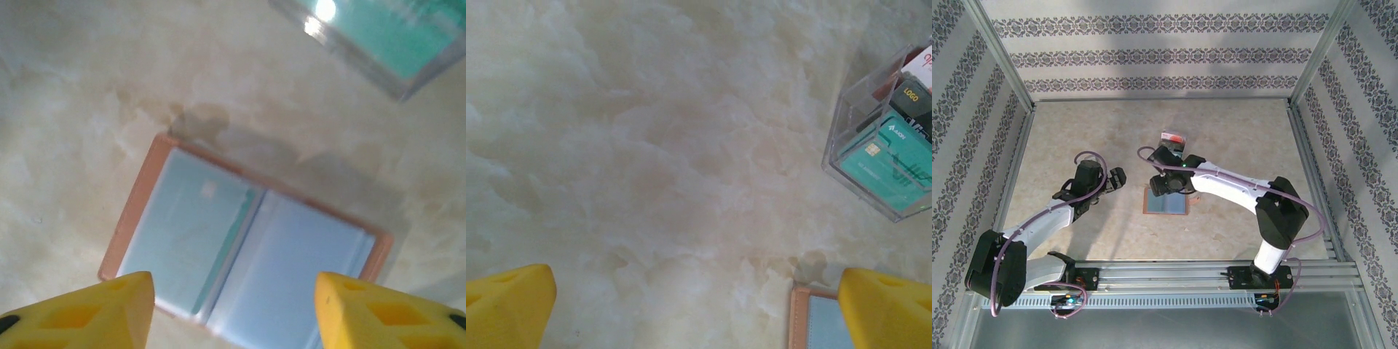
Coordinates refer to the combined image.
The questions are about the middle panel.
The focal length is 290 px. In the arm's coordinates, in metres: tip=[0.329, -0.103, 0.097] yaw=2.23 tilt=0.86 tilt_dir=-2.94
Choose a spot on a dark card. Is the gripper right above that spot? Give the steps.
Dark card: at (911, 98)
Going straight down, the gripper lands at: (629, 273)
Offset right in the image ≈ 0.211 m
Offset up in the image ≈ 0.139 m
Image right, in the arm's axes = (cos(yaw), sin(yaw)) = (cos(2.23), sin(2.23)) = (-0.612, 0.790)
Image up, in the arm's axes = (-sin(yaw), cos(yaw)) = (-0.790, -0.612)
Move = offset right × image right + offset up × image up = 0.211 × (-0.612, 0.790) + 0.139 × (-0.790, -0.612) = (-0.239, 0.082) m
Target = tip + move = (0.329, -0.103) + (-0.239, 0.082) = (0.090, -0.021) m
Distance to move = √((-0.239)² + 0.082²) = 0.253 m
Lined up (within 0.02 m)? 0.253 ≥ 0.02, so no
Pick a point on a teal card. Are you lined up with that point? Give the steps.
Teal card: at (896, 164)
Going straight down, the gripper lands at: (629, 273)
Offset right in the image ≈ 0.217 m
Offset up in the image ≈ 0.090 m
Image right, in the arm's axes = (cos(yaw), sin(yaw)) = (cos(2.23), sin(2.23)) = (-0.612, 0.790)
Image up, in the arm's axes = (-sin(yaw), cos(yaw)) = (-0.790, -0.612)
Move = offset right × image right + offset up × image up = 0.217 × (-0.612, 0.790) + 0.090 × (-0.790, -0.612) = (-0.204, 0.116) m
Target = tip + move = (0.329, -0.103) + (-0.204, 0.116) = (0.125, 0.013) m
Distance to move = √((-0.204)² + 0.116²) = 0.235 m
Lined up (within 0.02 m)? 0.235 ≥ 0.02, so no
